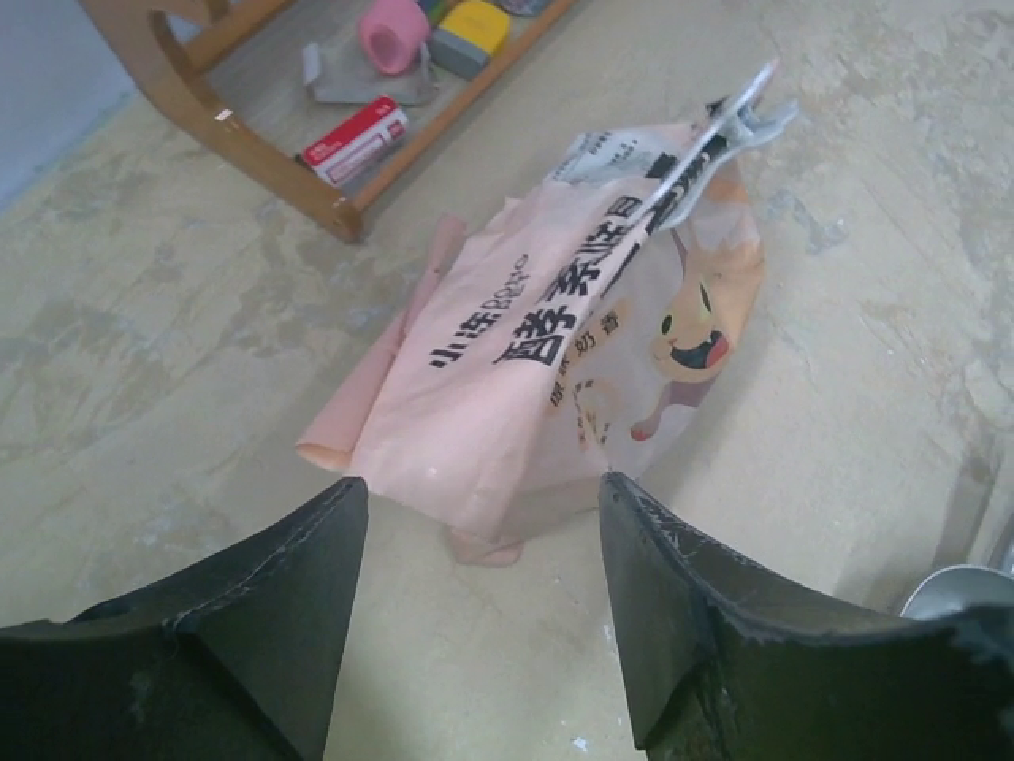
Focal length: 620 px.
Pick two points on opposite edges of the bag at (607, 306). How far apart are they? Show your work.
Physical size ≈ 12.4 cm
Endpoints: (487, 228), (715, 377)
Apparent size = √((715 - 487)² + (377 - 228)²) = 272 px
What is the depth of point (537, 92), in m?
0.441
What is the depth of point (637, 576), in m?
0.111
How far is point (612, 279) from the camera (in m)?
0.196
